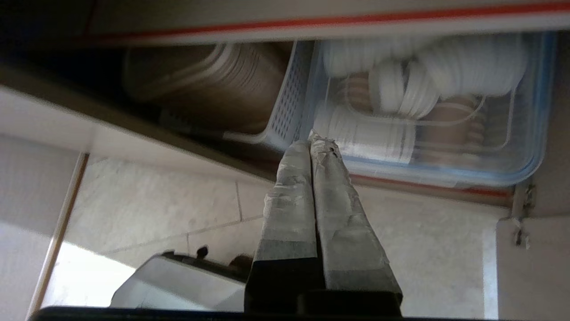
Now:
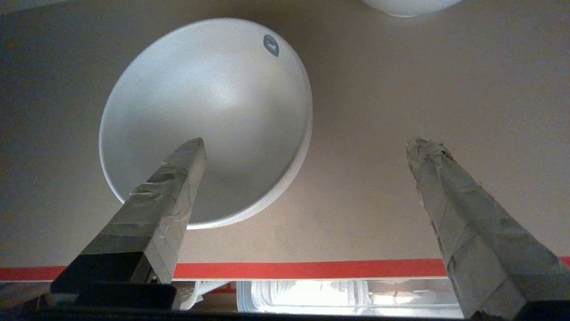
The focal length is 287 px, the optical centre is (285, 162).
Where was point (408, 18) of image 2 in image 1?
out of view
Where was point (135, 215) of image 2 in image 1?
on the gripper
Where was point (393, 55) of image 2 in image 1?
out of view
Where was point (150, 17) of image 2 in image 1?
out of view
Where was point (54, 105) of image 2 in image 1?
out of view
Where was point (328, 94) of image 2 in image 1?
out of view
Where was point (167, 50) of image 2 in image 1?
out of view
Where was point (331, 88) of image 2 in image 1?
out of view
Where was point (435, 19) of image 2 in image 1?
out of view
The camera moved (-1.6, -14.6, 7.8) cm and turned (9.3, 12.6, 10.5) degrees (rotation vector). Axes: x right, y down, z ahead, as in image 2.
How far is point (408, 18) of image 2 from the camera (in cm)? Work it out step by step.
Match in image 1: out of view, so can't triangulate
Estimated depth ≈ 21.0 cm
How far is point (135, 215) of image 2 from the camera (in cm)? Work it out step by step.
Match in image 1: it moves with the camera, so can't triangulate
Estimated depth ≈ 8.1 cm
